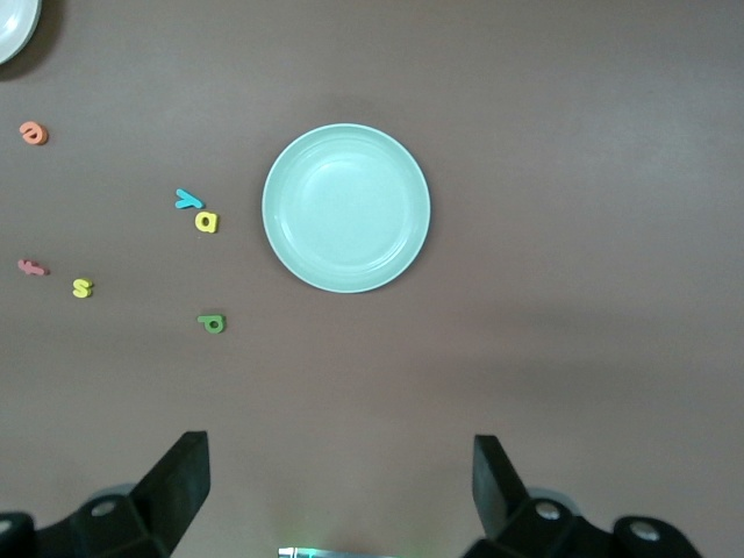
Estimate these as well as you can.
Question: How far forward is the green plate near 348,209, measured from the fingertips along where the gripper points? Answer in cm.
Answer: 40.4

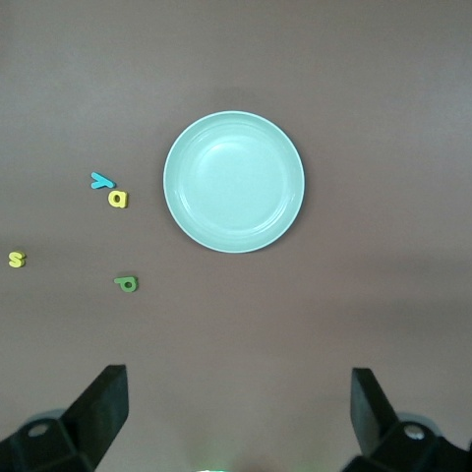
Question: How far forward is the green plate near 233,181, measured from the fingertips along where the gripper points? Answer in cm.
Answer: 40.7

